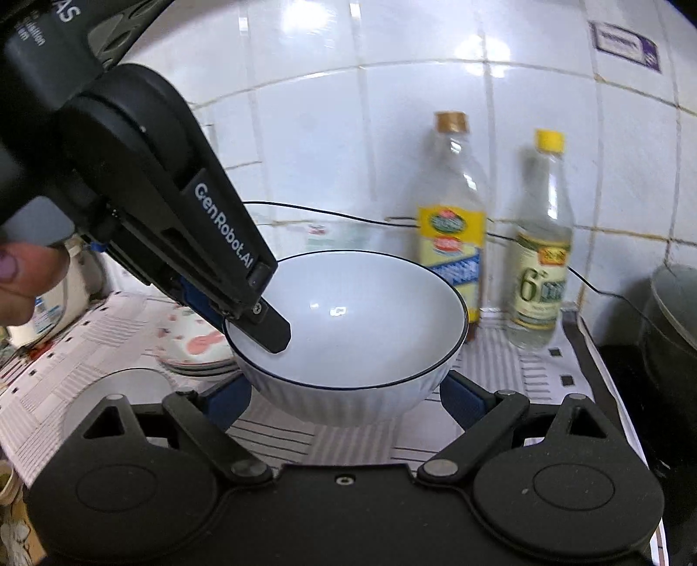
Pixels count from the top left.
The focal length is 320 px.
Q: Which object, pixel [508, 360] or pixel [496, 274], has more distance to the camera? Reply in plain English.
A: I'd go with pixel [496, 274].
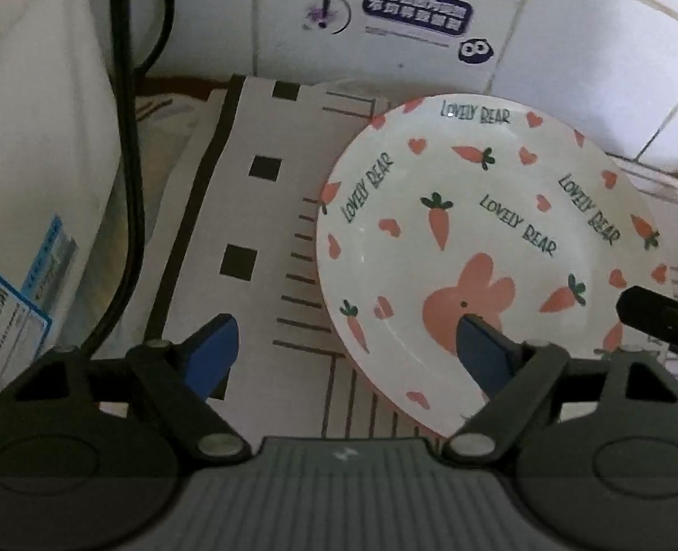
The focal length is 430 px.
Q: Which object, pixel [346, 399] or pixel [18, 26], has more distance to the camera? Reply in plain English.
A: I'd go with pixel [346, 399].
